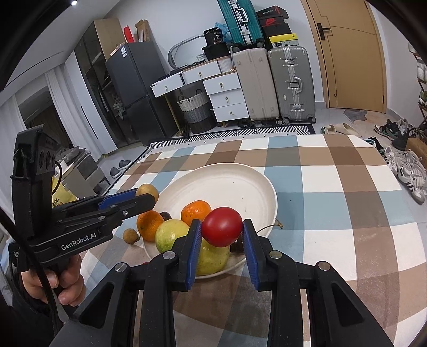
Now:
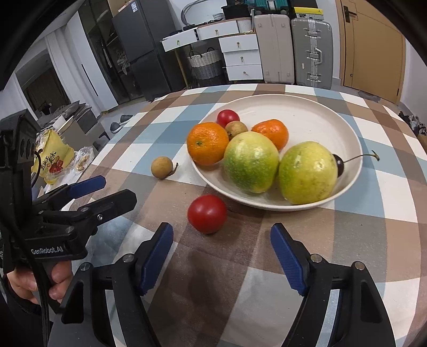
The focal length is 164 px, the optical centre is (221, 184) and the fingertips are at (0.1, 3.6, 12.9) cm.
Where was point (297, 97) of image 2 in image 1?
[237, 164]
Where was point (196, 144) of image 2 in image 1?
[140, 228]
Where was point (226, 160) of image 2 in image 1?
[156, 240]
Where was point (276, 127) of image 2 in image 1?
[200, 207]
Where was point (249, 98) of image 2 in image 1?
[196, 171]
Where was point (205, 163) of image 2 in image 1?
[148, 239]
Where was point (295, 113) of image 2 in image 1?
[234, 179]
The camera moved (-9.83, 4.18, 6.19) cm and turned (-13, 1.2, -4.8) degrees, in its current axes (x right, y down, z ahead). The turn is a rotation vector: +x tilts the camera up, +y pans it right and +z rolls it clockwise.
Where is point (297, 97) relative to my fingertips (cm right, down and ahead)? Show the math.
Same point in image 1: (237, 164)
Lens distortion: too large to triangulate
Depth: about 22.2 cm
Right of the camera: about 12.4 cm
Down from the camera: about -14.4 cm
From the fingertips = (right, down, depth) - fingertips = (12.4, -14.4, 22.2) - (0.1, 3.6, 12.9) = (12.3, -18.0, 9.3) cm
Between the fingers? no
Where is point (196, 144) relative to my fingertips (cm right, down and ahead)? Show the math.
Same point in image 1: (140, 228)
Lens distortion: too large to triangulate
Depth: about 15.6 cm
Right of the camera: about -2.5 cm
Down from the camera: about -3.9 cm
From the fingertips = (right, down, depth) - fingertips = (-2.5, -3.9, 15.6) - (0.1, 3.6, 12.9) = (-2.6, -7.5, 2.7) cm
Between the fingers? no
